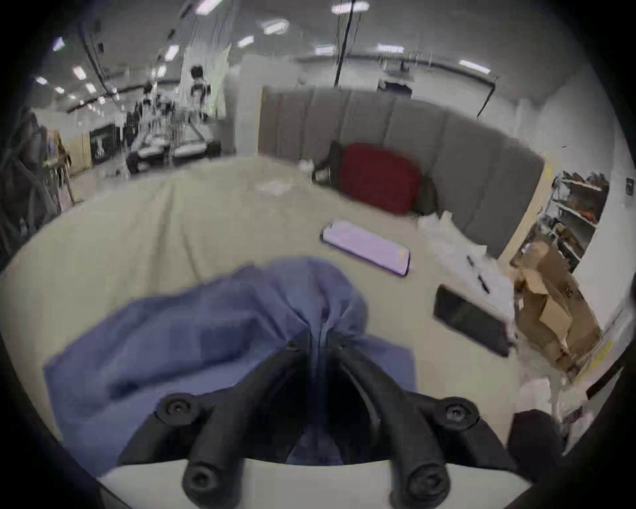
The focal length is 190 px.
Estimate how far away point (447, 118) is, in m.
0.336
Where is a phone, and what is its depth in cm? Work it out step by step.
Location: (366, 245)
Opposite edges: (324, 227), (409, 265)
Apparent size = √((409 − 324)² + (265 − 227)²) = 93 px
True size ≈ 15.7 cm
Depth = focal length × true size / apparent size = 190 × 15.7 / 93 = 32.1 cm
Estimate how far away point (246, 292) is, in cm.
16.0
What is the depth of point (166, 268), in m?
0.194
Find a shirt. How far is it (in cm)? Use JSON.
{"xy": [207, 324], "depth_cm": 13.1}
